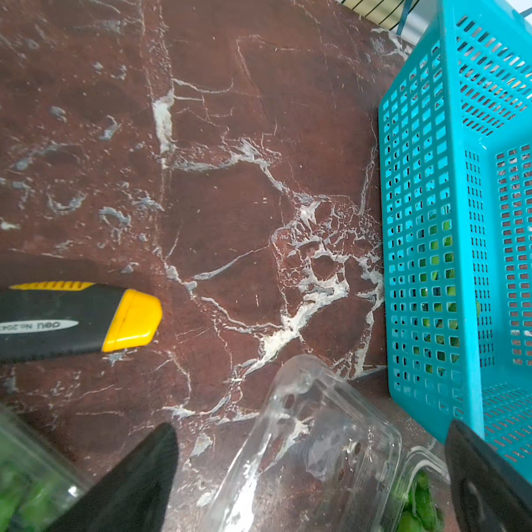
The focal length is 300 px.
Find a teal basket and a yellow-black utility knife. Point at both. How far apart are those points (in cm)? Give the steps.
Teal basket: pixel (507, 351), depth ≈ 37.1 cm
Yellow-black utility knife: pixel (58, 318), depth ≈ 14.8 cm
Offset in the image plane ≈ 37.8 cm
Depth offset = 37.1 - 14.8 = 22.3 cm
Straight-line distance = √(offset in the image plane² + depth offset²) = √(37.8² + 22.3²) = 43.9 cm
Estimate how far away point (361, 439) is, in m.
0.26
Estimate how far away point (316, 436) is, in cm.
23.7
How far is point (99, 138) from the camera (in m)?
0.18
